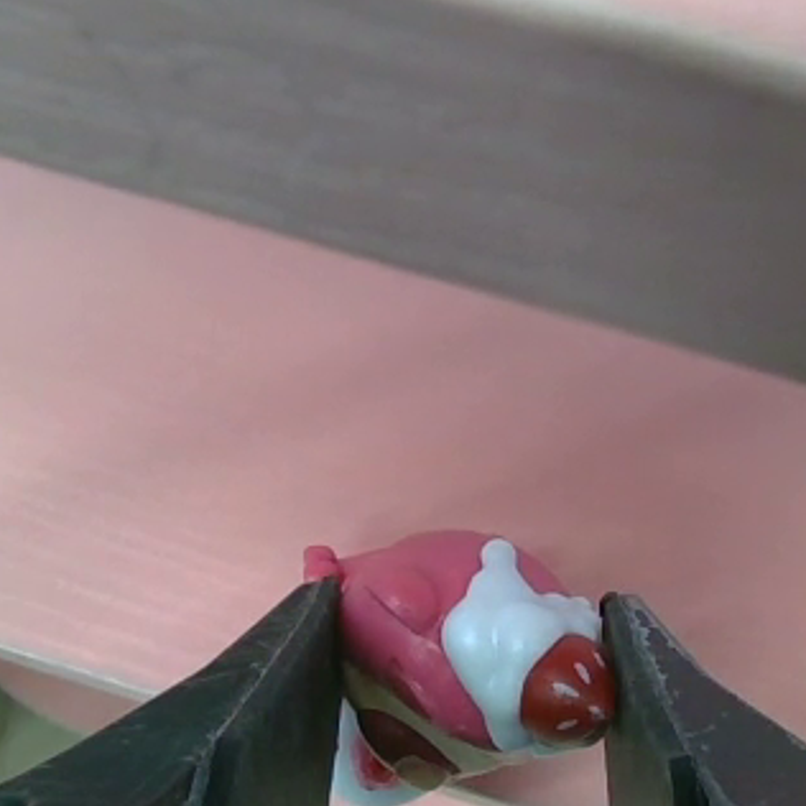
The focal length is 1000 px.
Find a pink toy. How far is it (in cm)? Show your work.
Location: (475, 672)
Opposite edges: (444, 531), (481, 771)
Size in pixels = sqrt((481 - 444)**2 + (771 - 531)**2) = 243 px
Real size ~ 3.2 cm
Distance from the camera = focal length * real size / size in pixels = 1000 * 3.2 / 243 = 13.2 cm
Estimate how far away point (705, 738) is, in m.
0.088
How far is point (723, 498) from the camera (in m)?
0.204
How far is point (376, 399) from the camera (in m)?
0.204
